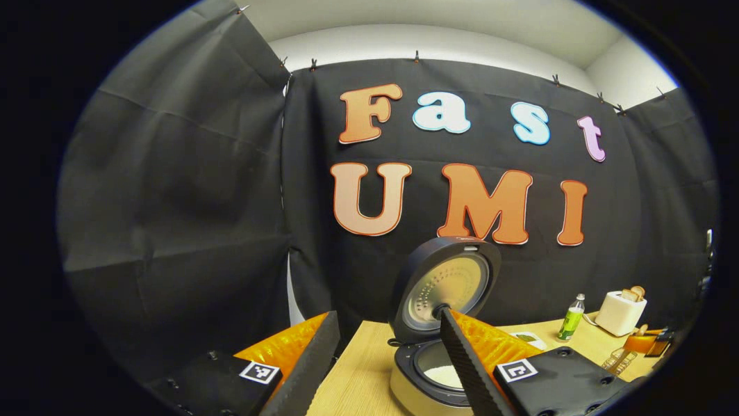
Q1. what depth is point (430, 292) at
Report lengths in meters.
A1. 0.364

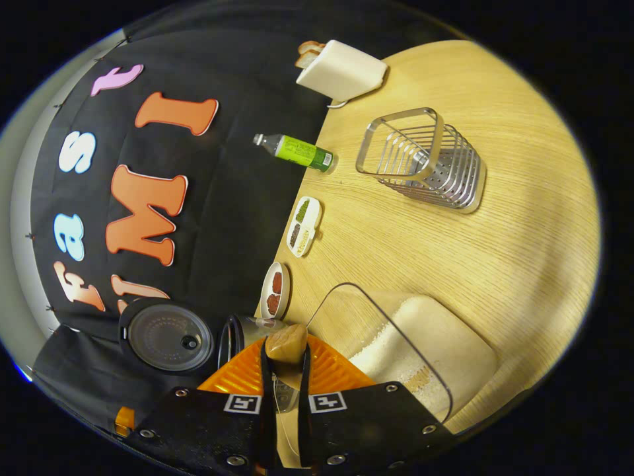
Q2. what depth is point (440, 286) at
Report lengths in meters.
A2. 0.186

